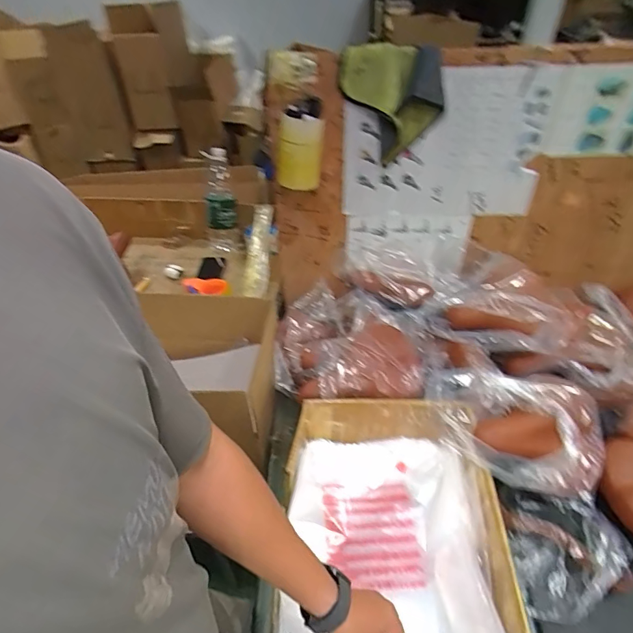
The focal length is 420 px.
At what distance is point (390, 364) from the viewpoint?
794 millimetres

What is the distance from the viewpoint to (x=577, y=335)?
0.837 m

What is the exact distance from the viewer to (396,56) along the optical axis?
29.12 inches

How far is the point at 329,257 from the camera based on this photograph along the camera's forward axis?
102.5 centimetres

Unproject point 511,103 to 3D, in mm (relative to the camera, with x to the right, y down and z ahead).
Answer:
(372, -406, 796)

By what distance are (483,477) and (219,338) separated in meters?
0.679

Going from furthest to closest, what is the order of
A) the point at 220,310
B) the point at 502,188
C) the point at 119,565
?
the point at 220,310 > the point at 502,188 > the point at 119,565

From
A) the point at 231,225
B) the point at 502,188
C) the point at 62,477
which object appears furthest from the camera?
the point at 231,225

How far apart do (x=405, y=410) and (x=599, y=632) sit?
0.423m

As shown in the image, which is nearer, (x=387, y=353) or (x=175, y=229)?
(x=387, y=353)

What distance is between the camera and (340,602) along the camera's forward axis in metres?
0.497

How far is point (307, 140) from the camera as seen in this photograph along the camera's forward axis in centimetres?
78.9

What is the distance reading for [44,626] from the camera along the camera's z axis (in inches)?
6.97

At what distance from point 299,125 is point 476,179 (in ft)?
1.314

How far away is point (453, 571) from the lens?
650mm

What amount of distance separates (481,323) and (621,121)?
0.525 meters

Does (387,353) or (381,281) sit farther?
(381,281)

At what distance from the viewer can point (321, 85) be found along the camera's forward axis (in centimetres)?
81.1

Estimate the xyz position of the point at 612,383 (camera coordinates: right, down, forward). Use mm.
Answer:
(530, 119, 748)

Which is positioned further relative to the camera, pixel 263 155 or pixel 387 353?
pixel 263 155

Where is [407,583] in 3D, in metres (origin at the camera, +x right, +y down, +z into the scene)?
(0.142, 0.415, 0.648)

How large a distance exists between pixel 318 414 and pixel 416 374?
0.197 m

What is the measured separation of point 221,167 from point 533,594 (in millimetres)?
1275
